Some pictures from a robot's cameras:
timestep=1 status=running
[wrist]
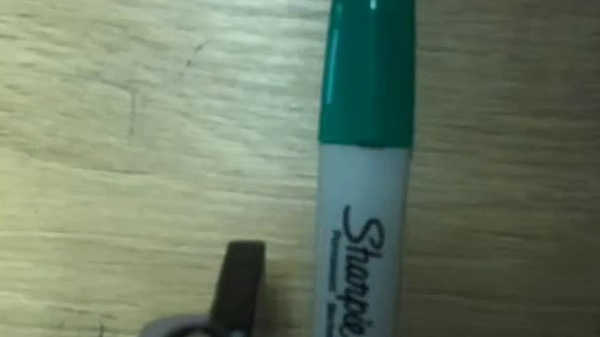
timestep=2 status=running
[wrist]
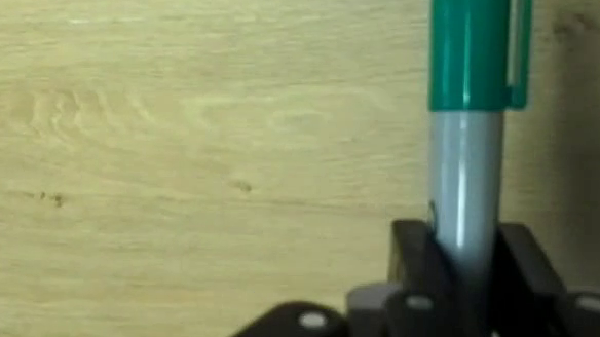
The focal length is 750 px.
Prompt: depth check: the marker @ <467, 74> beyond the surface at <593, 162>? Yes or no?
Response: No.

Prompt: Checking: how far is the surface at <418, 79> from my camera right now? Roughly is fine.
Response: Approximately 35cm.

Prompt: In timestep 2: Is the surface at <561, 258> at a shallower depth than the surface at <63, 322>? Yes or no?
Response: Yes.

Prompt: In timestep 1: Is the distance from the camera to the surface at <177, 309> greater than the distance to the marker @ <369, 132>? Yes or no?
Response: Yes.

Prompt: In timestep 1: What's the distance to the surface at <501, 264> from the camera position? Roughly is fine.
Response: Approximately 19cm.

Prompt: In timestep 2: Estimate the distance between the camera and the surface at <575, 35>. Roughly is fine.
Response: Approximately 32cm.

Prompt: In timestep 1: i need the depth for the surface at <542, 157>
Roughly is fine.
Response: Approximately 19cm.

